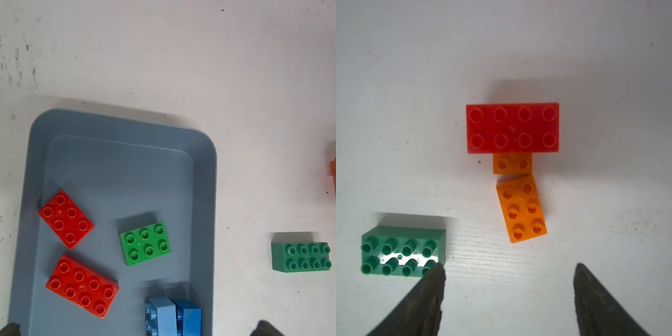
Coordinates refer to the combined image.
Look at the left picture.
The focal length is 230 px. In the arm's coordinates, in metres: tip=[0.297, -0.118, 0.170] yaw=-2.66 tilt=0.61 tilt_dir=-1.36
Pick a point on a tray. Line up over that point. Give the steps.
Tray: at (115, 170)
Spot straight below the gripper: (112, 270)
Offset right in the picture ≈ 0.003 m
Offset up in the picture ≈ 0.103 m
Picture right, in the arm's axes = (cos(yaw), sin(yaw)) = (cos(-2.66), sin(-2.66)) = (-0.886, -0.463)
Picture up, in the arm's axes = (-sin(yaw), cos(yaw)) = (0.463, -0.886)
Move = offset right · picture right + offset up · picture up = 0.003 · (-0.886, -0.463) + 0.103 · (0.463, -0.886) = (0.045, -0.093) m
Target = tip + move = (0.297, -0.118) + (0.045, -0.093) = (0.342, -0.211) m
Length of the move = √(0.045² + (-0.093)²) = 0.103 m
Lined up to begin with (within 0.02 m)? 0.103 ≥ 0.02, so no
